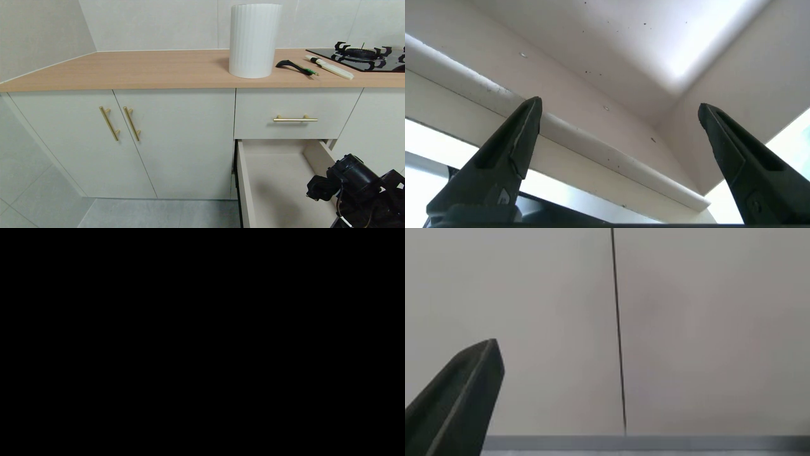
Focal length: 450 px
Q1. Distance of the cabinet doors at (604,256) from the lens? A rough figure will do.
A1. 565 mm.

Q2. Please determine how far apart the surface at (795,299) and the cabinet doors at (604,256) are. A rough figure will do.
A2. 258 mm.

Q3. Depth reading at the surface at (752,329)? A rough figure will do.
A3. 619 mm.

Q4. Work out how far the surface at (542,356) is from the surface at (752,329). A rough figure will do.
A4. 309 mm.

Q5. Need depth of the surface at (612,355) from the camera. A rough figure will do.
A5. 668 mm.

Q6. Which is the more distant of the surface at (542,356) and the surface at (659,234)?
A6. The surface at (542,356).

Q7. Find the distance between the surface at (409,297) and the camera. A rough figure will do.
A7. 627 mm.

